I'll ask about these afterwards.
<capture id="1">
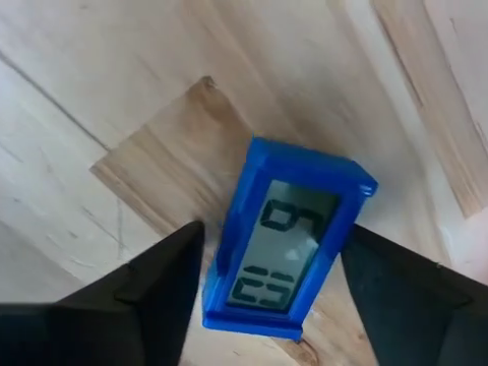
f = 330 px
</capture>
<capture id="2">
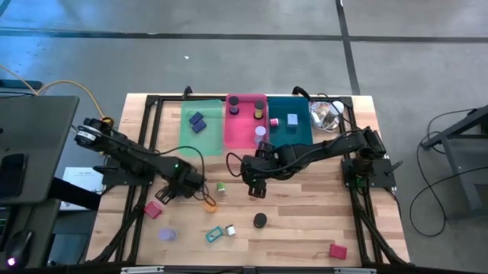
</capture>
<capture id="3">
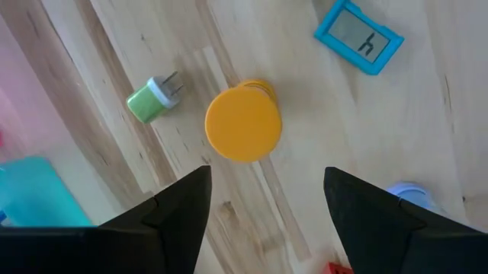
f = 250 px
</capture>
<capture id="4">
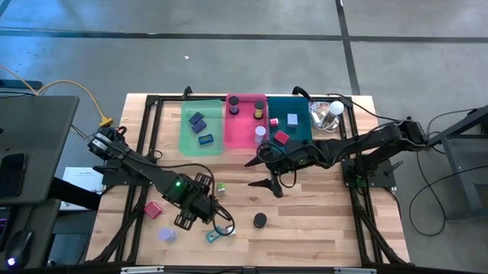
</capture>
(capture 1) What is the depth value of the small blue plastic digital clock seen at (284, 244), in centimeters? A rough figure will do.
About 9 cm.
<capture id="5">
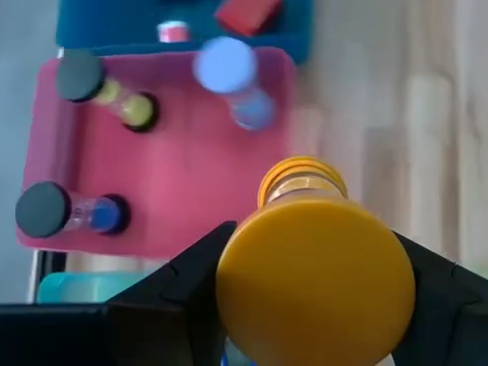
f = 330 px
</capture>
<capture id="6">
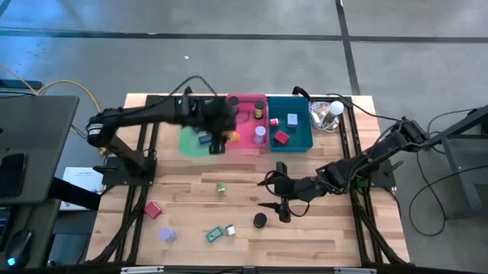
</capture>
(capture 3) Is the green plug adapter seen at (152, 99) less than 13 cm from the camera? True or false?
False.
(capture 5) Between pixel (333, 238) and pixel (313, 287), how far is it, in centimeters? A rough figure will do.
About 1 cm.
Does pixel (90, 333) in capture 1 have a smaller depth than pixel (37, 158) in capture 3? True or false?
True.
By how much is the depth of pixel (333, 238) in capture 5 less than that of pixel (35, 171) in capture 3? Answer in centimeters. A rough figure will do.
19 cm.
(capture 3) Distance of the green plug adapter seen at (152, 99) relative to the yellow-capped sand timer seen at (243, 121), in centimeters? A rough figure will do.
About 11 cm.
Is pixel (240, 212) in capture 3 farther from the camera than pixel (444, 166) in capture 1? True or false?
True.
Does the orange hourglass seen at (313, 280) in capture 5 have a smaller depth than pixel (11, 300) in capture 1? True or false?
True.
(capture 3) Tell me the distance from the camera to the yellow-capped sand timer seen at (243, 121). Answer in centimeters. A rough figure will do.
About 14 cm.
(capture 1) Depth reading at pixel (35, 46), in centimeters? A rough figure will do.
About 7 cm.
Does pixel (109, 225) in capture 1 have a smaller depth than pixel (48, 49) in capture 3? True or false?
True.
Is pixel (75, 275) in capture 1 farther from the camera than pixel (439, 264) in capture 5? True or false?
True.
